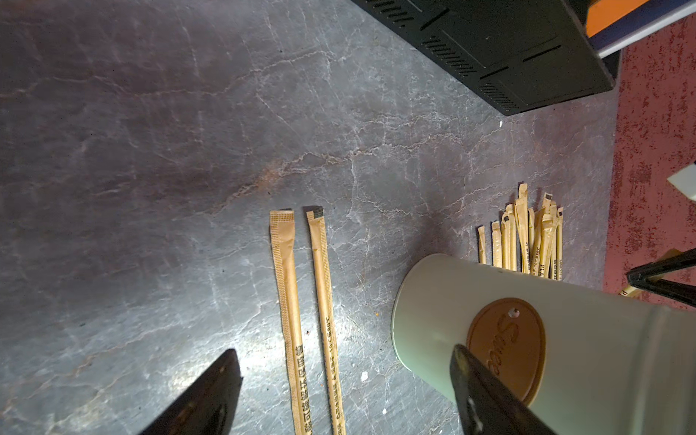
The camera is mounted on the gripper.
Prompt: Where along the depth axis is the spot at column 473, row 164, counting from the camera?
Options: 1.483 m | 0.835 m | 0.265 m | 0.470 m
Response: 0.265 m

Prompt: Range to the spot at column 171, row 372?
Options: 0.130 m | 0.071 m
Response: 0.130 m

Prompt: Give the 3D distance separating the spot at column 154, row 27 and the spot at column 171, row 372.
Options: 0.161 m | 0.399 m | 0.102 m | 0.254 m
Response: 0.161 m

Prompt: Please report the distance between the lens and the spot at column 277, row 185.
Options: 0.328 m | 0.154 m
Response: 0.154 m

